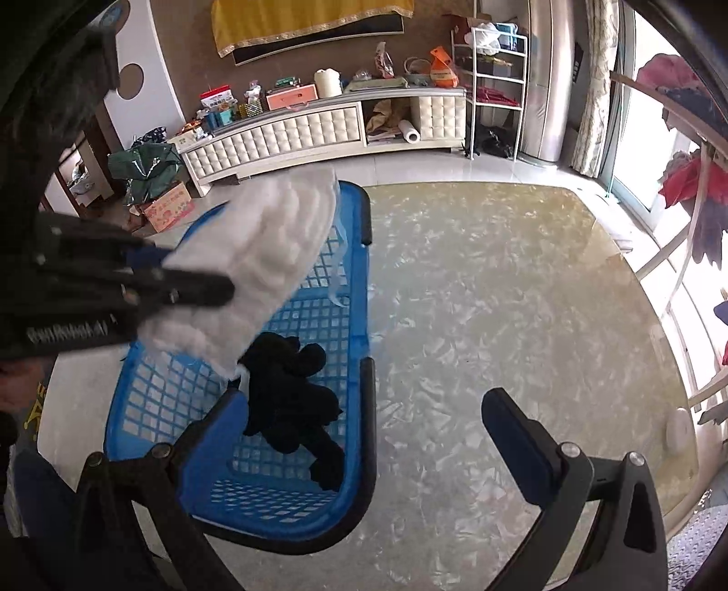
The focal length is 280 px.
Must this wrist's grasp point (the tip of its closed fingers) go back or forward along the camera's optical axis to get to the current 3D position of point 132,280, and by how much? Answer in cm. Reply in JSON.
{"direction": "back", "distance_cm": 4.5}

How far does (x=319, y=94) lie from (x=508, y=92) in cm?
107.0

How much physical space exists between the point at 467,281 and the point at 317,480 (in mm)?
261

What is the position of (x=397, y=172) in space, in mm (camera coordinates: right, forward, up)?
(159, 1304, 705)

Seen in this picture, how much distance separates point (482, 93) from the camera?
1.076m

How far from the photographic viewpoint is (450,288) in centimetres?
30.8

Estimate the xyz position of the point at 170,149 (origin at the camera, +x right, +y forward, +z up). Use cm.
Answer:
(-110.1, 108.0, 89.9)

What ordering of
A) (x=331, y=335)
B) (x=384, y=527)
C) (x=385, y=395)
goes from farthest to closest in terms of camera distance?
(x=331, y=335)
(x=385, y=395)
(x=384, y=527)

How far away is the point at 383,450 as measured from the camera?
216mm

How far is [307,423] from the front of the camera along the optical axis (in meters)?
0.191

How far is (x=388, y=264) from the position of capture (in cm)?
34.0

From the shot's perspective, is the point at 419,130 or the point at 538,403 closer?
the point at 538,403

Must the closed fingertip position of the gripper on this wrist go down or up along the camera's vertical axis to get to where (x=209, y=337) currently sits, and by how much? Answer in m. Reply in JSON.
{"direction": "up", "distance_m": 0.022}

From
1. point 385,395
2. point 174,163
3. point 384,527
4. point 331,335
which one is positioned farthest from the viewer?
point 174,163

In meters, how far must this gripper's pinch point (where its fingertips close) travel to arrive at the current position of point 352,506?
0.057

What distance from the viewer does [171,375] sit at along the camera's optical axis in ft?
0.591

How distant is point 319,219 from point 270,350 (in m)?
0.119

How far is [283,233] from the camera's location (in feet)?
0.480

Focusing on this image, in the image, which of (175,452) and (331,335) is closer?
(175,452)

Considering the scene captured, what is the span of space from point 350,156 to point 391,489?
1649 mm

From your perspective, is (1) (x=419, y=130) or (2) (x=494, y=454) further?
(1) (x=419, y=130)

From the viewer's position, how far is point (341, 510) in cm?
9.2

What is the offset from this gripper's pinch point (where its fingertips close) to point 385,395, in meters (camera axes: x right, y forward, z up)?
(0.016, 0.116, -0.041)

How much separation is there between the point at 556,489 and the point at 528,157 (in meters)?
1.828

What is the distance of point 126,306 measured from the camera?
0.257 feet

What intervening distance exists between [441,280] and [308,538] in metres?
0.288

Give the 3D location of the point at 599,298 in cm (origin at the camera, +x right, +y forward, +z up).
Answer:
(30.6, 27.3, 1.5)
